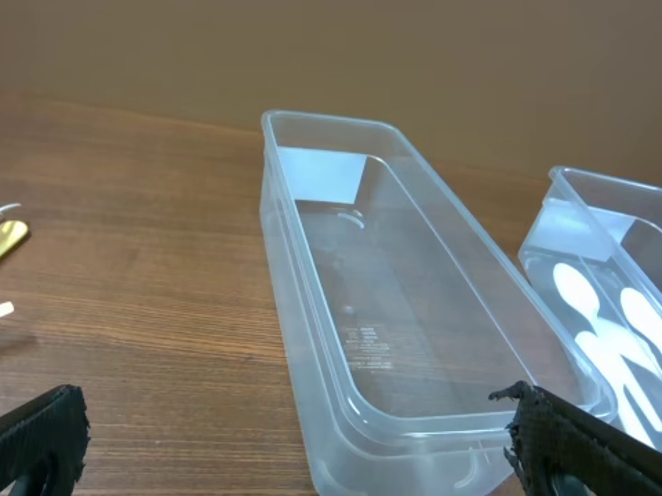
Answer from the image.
Tell me which way, left or right, the TCP should go for the white plastic utensil at (640, 314). Answer: right
How far should the hand move laterally to line up with the white spoon at (573, 284)? Answer: right: 0.262 metres
How far in front of the tool tip does the white spoon at (573, 284) sit along the gripper's axis, ignoring sideways offset? Answer: 0.302 metres
Teleop check — nudging the hand 0.2 metres forward, would it still be short of the white plastic utensil at (640, 314)? Answer: yes
